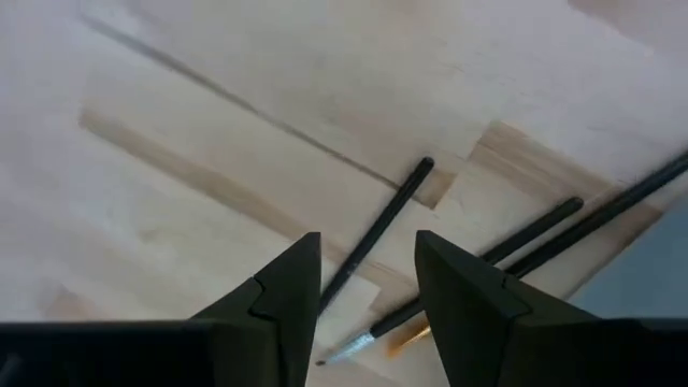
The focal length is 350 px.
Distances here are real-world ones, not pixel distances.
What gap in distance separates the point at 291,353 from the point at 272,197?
0.326 ft

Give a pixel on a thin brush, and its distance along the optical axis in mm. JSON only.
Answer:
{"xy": [371, 239], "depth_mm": 154}

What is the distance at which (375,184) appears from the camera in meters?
0.15

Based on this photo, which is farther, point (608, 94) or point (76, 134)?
point (76, 134)

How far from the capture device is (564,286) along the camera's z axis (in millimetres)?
149

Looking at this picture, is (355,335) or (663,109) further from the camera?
(355,335)

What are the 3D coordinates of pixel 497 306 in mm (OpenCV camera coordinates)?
(29, 21, 65)

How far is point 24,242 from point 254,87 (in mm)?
164

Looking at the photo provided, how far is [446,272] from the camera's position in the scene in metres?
0.09

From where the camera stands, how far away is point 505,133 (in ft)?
0.45

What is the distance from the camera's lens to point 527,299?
66 mm

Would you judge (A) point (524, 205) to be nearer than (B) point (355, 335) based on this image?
Yes

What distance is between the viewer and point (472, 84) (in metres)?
0.13

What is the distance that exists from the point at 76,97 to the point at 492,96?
18.4 centimetres

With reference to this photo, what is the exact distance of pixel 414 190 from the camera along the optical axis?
14.5cm

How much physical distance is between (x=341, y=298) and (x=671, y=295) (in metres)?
0.14

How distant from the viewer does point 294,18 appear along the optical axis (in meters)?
0.14

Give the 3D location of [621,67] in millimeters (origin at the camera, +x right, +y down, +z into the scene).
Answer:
(101, -46, 126)
